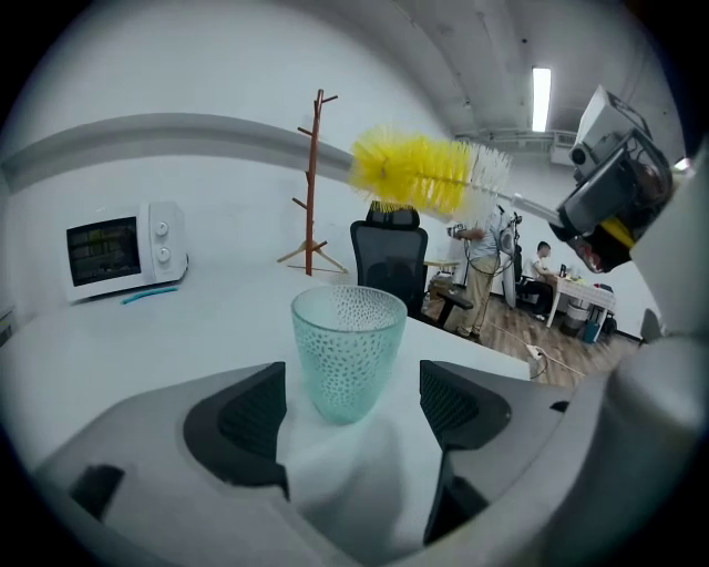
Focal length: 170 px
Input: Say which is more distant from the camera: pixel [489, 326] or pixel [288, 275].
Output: pixel [489, 326]
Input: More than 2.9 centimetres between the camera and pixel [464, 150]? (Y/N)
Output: Y
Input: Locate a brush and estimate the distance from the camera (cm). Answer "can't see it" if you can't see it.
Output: [425, 173], 8.5 centimetres
